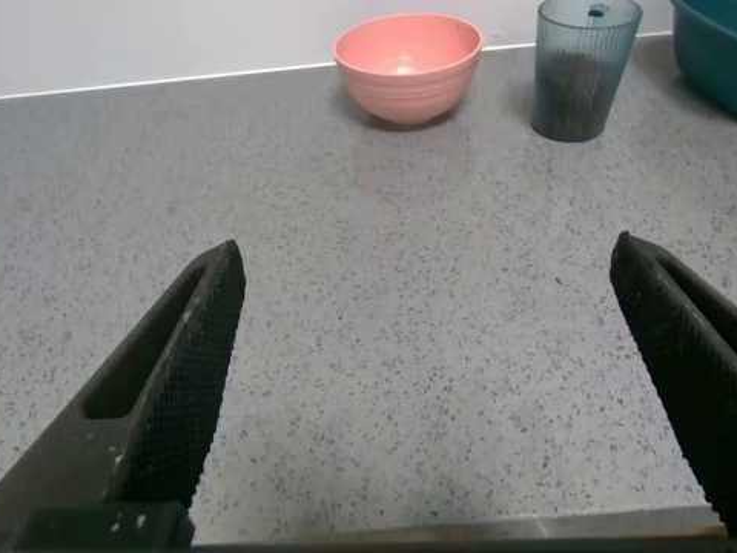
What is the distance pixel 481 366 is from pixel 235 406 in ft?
0.50

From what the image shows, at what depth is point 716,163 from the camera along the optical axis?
41.8 cm

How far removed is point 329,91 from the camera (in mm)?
587

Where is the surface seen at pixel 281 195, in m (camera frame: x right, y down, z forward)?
(-0.077, -0.073, 0.450)

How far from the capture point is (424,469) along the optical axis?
0.27 metres

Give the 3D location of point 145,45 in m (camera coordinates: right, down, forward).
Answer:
(-0.278, -0.288, 0.624)

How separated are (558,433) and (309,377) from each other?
15.0 centimetres

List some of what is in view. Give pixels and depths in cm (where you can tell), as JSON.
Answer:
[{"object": "bowl", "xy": [407, 66]}, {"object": "cup", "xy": [582, 69], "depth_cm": 40.9}]

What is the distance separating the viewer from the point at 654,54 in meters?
0.57

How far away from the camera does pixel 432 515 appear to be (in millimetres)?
248

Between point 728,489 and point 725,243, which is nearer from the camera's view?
point 728,489

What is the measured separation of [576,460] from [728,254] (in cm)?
20.7

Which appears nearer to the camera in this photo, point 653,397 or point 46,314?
point 653,397

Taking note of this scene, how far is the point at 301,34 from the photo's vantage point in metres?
0.62

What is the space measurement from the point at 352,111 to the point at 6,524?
53.0 centimetres

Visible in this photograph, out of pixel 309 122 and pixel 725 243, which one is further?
pixel 309 122

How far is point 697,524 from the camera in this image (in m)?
0.23

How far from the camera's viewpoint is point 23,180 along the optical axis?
0.51 meters
